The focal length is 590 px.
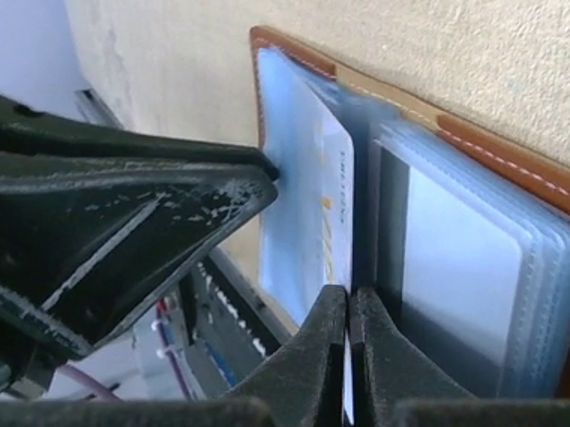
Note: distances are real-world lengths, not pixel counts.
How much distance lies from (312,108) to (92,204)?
73mm

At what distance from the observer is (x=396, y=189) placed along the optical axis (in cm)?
12.7

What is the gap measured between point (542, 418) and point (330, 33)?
142 millimetres

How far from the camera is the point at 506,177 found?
0.11m

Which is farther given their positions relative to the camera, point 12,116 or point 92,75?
point 92,75

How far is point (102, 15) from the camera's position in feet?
1.50

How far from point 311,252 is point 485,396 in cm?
7.8

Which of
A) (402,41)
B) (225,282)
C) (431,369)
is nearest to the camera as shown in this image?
(431,369)

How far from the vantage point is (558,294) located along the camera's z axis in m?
0.09

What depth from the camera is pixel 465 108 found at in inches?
4.64

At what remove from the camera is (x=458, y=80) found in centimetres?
11.8

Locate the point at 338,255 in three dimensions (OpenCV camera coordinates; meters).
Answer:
(0.014, 0.011, 0.154)

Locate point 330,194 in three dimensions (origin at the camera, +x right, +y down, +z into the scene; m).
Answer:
(0.012, -0.005, 0.153)

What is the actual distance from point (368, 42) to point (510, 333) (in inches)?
3.14

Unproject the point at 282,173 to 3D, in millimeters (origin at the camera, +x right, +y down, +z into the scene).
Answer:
(0, -13, 188)

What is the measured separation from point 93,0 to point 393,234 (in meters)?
0.42

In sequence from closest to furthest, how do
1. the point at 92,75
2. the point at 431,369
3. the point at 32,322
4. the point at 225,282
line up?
the point at 431,369 < the point at 32,322 < the point at 225,282 < the point at 92,75

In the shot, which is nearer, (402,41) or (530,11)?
(530,11)

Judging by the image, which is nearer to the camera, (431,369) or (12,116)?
(431,369)

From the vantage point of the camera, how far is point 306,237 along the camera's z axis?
180mm

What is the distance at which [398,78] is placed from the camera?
5.38 inches

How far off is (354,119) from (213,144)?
7.3 centimetres

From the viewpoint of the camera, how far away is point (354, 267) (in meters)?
0.14
